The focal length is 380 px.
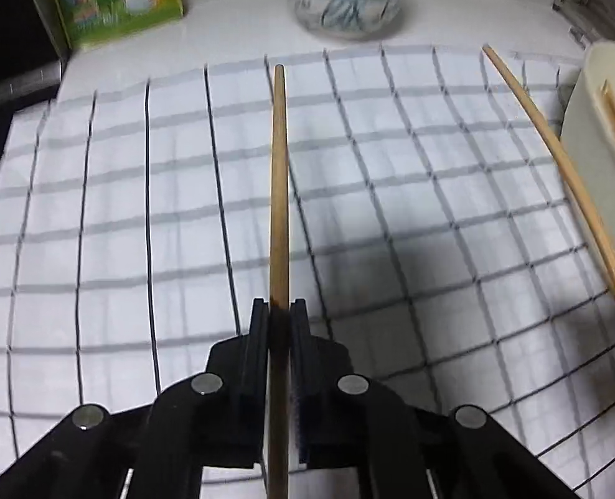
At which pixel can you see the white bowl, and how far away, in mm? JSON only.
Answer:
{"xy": [590, 146], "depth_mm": 198}

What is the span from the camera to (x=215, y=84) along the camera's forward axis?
255 millimetres

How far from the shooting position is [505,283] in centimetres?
21.4

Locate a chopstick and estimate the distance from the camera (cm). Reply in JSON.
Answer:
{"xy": [279, 184], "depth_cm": 14.5}

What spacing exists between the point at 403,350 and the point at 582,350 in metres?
0.130

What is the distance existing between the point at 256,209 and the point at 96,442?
0.179 metres

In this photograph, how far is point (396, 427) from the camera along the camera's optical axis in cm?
6.9

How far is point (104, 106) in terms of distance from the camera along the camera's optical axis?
0.246 meters

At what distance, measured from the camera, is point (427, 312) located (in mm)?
204

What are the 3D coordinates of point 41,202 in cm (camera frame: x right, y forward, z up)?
(-18.2, 21.3, 2.8)

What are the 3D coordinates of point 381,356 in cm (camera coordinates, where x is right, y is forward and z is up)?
(3.9, 19.3, -5.7)

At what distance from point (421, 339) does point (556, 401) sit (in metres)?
0.102

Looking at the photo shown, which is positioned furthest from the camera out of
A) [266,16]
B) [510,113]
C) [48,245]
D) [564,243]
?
[266,16]

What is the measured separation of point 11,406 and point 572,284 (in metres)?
0.359

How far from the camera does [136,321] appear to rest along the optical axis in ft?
0.629

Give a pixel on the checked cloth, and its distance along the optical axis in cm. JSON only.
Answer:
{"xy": [129, 246], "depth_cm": 21.0}

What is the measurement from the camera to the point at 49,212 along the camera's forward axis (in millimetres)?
212

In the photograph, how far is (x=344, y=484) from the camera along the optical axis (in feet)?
0.537

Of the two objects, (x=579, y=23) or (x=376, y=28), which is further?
(x=579, y=23)
